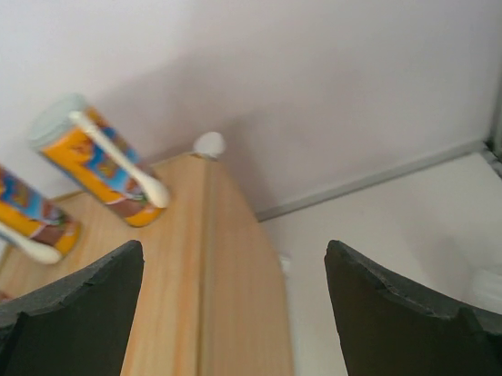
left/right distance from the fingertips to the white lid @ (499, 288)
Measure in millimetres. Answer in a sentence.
The lateral offset of the white lid @ (499, 288) from the gripper fingertips is 297 mm to the right.

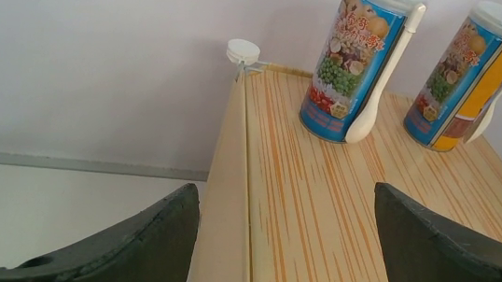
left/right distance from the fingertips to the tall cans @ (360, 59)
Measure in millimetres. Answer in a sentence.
The lateral offset of the tall cans @ (360, 59) from the gripper fingertips is 59 mm to the right.

